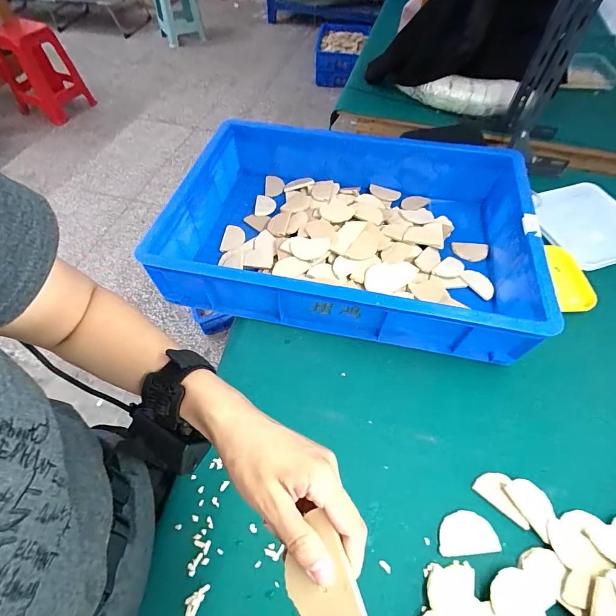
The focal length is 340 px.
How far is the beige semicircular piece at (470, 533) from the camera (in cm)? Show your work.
Endpoints: (438, 538), (498, 538)
Real span ≈ 7.4 cm
Span in pixels = 498 - 438 = 60 px
Distance = focal length × real span / span in pixels = 340 × 7.4 / 60 = 41.9 cm
